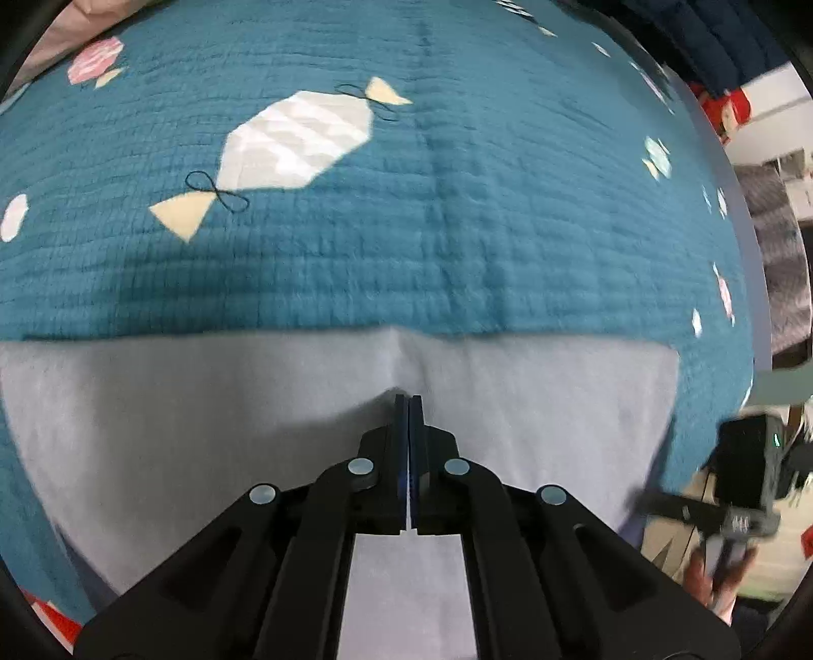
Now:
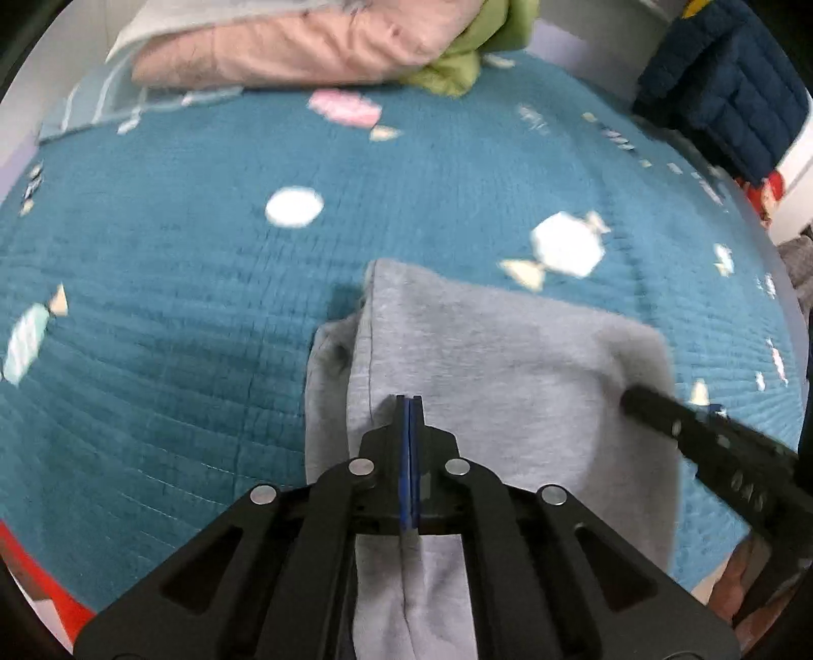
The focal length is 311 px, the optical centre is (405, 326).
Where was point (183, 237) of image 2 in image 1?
out of view
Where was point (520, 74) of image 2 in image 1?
out of view
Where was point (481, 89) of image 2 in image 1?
out of view
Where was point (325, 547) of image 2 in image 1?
on the gripper
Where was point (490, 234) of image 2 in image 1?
[156, 170]
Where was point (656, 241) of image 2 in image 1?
[526, 117]
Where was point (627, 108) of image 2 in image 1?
out of view
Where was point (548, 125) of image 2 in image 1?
out of view
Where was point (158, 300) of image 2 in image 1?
out of view
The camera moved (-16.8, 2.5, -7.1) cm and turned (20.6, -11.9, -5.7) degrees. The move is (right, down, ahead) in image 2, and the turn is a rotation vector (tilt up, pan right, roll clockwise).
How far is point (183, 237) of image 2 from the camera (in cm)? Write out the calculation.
Match in image 1: out of view, so can't triangulate
Depth by eye ≈ 18.1 cm
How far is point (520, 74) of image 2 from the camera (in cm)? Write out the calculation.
Match in image 1: out of view, so can't triangulate
Depth by eye ≈ 46.0 cm
